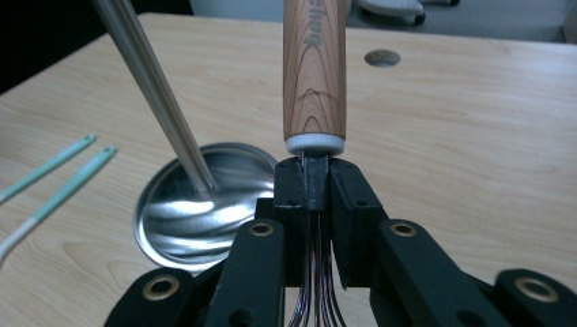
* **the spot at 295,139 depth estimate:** 10.2 centimeters
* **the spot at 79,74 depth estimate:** 49.6 centimeters
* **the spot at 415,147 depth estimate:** 29.5 centimeters
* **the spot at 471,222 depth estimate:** 23.5 centimeters
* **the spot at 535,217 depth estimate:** 23.2 centimeters
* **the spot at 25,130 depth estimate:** 40.0 centimeters
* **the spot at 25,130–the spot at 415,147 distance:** 49.8 centimeters
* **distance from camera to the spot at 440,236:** 23.1 centimeters
